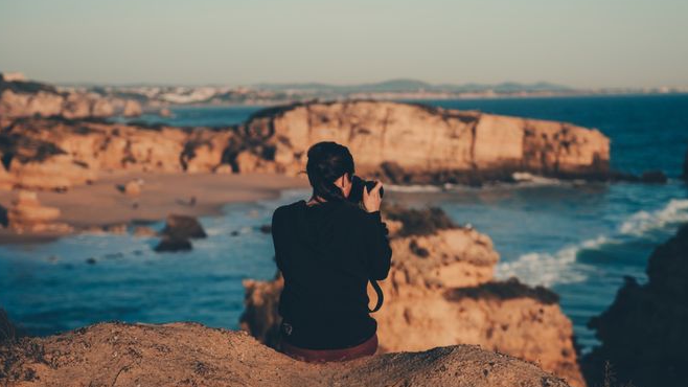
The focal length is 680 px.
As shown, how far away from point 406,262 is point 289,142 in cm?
5145

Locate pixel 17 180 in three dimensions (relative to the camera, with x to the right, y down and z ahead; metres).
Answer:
(-19.87, -0.80, 41.42)

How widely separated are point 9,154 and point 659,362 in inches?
1656

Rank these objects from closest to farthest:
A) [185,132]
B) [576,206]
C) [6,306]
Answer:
[6,306] → [576,206] → [185,132]

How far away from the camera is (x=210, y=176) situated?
55206mm

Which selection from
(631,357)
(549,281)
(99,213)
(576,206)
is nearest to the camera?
(631,357)

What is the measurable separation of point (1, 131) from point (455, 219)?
38425mm

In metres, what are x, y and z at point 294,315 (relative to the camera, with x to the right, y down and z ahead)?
(-0.41, 1.01, 5.63)

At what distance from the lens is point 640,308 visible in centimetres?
1585

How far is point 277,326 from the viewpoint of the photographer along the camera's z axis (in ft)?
45.9

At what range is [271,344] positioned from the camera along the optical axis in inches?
529

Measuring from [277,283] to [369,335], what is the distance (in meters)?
8.94

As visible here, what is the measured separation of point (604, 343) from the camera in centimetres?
1609

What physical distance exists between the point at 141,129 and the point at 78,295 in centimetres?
4135

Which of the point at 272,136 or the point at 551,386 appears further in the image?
the point at 272,136

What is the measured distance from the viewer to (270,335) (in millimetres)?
14079

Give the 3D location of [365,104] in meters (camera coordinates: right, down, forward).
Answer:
(2.03, -8.45, 64.49)

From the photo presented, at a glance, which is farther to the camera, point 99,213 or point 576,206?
point 576,206

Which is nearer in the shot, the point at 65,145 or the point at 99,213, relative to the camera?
the point at 99,213

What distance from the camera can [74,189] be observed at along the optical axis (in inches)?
1682

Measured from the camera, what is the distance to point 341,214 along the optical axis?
17.4ft

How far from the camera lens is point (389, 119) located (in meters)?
62.1

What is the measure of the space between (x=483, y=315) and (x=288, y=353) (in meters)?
8.29
